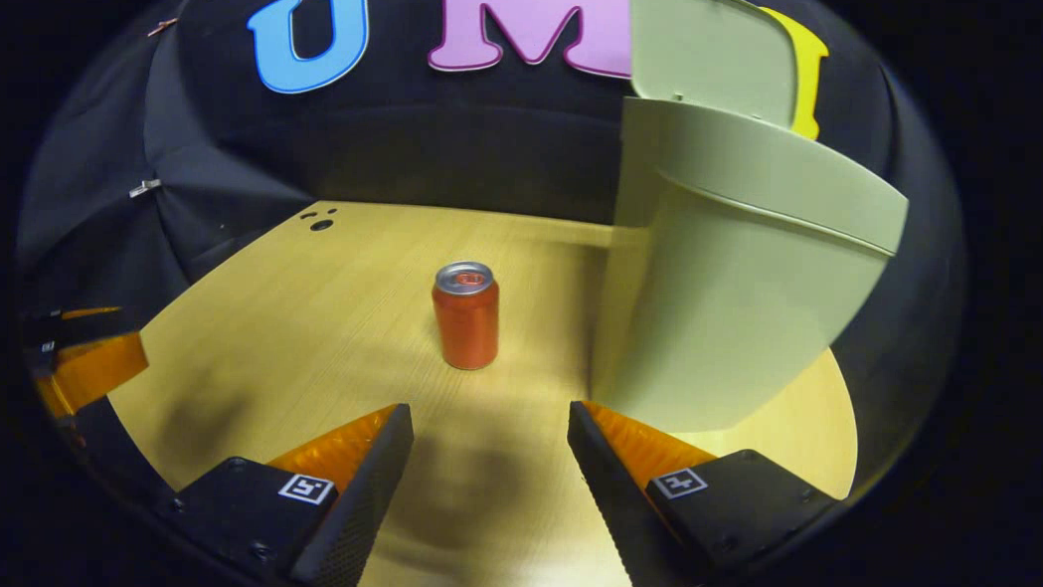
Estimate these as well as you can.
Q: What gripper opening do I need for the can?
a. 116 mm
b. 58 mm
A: b
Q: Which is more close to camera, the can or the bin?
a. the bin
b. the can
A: a
